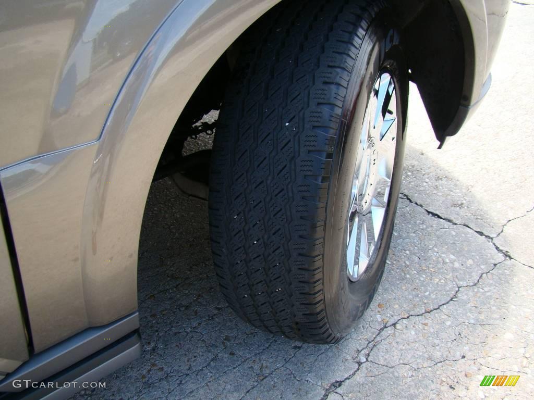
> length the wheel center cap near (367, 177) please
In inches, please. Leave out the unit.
7.4
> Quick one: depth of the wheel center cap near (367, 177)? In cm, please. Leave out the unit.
195.3
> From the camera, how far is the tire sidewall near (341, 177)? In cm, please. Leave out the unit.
158.8
